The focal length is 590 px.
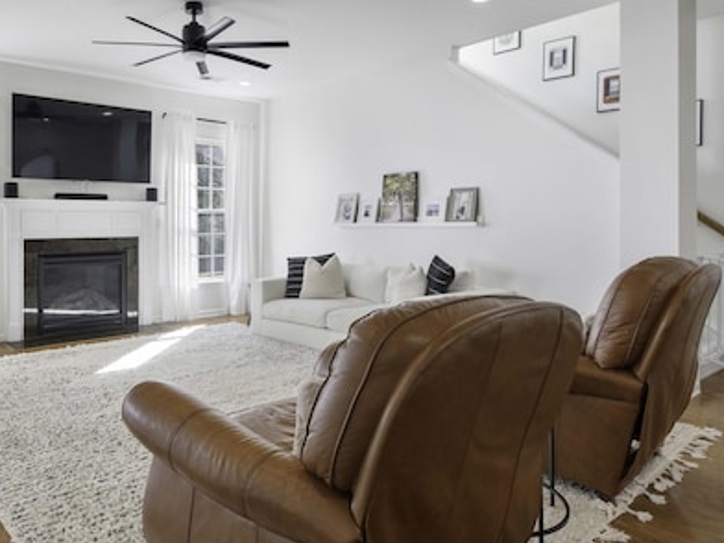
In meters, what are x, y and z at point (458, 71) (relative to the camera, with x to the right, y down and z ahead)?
(0.83, -1.76, 5.32)

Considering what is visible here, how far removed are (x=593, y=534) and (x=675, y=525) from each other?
344 millimetres

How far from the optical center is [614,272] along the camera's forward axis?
4516 mm

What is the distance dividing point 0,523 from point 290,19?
3702 millimetres

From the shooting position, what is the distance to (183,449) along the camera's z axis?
1.39 m

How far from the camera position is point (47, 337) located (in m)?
5.26

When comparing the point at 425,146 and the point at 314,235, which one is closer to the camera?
the point at 425,146

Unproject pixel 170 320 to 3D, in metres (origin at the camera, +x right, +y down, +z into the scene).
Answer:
(-2.11, 0.54, 6.30)

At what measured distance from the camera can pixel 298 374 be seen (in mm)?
4207

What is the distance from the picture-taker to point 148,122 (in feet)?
19.7

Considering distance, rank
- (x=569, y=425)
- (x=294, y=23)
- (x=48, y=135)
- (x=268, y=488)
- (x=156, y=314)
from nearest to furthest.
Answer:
(x=268, y=488)
(x=569, y=425)
(x=294, y=23)
(x=48, y=135)
(x=156, y=314)

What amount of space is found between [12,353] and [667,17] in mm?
5262

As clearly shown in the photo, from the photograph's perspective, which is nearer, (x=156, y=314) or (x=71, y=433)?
(x=71, y=433)

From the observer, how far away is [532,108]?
4945 mm

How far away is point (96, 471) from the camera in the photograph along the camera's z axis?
2.48 meters

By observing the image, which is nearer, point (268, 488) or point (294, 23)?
point (268, 488)

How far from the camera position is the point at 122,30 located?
14.5 feet

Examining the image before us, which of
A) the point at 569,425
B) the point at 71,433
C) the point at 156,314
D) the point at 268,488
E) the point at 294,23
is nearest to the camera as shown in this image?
the point at 268,488

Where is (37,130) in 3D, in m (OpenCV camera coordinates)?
(-3.02, -1.32, 5.22)

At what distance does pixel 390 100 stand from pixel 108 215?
3.04 metres

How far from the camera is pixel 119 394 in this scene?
3590 mm

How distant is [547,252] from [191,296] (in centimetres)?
375

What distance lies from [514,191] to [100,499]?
3.95m
